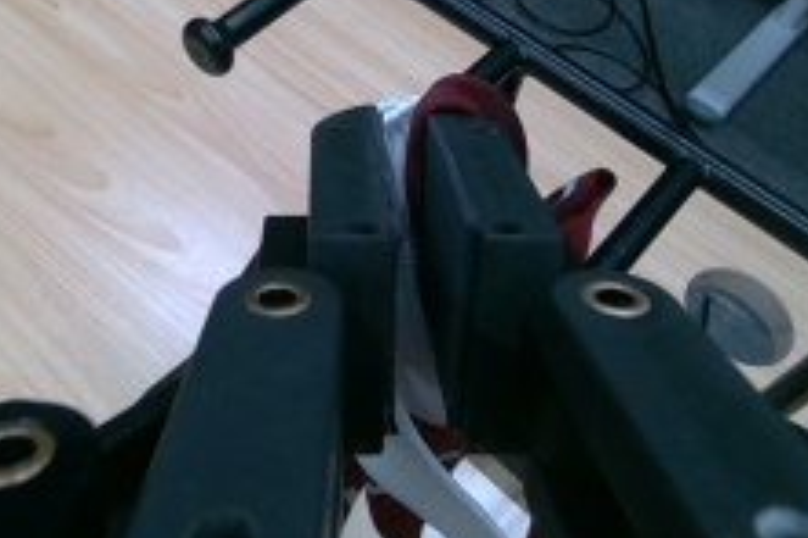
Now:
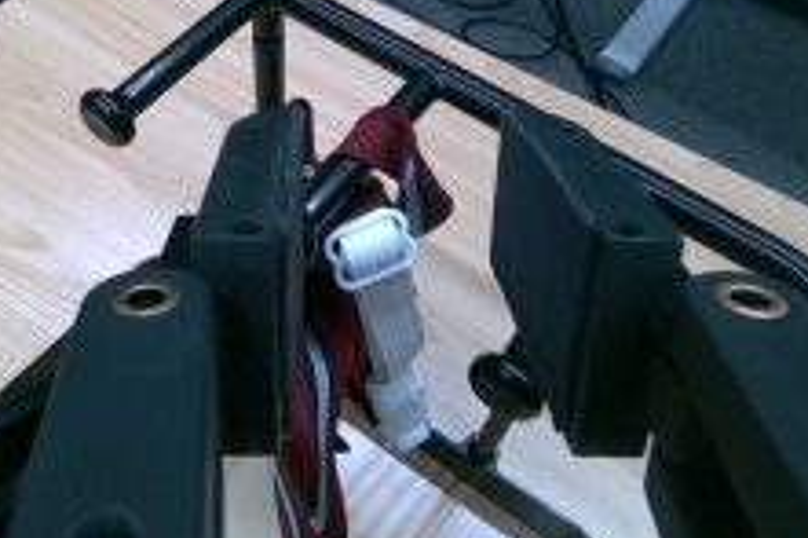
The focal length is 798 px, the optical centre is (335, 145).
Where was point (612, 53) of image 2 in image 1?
[701, 94]
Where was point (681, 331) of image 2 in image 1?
on the gripper
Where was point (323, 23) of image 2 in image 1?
[574, 93]
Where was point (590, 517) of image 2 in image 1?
out of view
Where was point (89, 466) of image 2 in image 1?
on the gripper
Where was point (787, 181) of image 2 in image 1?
out of view
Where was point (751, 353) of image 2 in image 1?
on the gripper
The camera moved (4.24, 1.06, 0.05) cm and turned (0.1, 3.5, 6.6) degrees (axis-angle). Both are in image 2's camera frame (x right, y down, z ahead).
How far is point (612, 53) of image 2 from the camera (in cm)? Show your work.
Same point in image 1: (701, 94)
Lens distortion: small
Without the rotation = (701, 94) rotated by (-0.1, -3.5, -6.6) degrees = (636, 59)
Shift in x = 636 - 612 = 24 px
Pixels from centre = 636 - 335 = 301 px
Depth = (focal length · move right - pixels from centre · move ahead) / shift = (798 · 4.24 - 301 · 0.05) / 24 = (3383.52 - 15.05) / 24 = 3368.47 / 24 = 140.4 cm
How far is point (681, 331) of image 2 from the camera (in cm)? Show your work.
Same point in image 1: it moves with the camera, so can't triangulate
Depth ≈ 7.0 cm
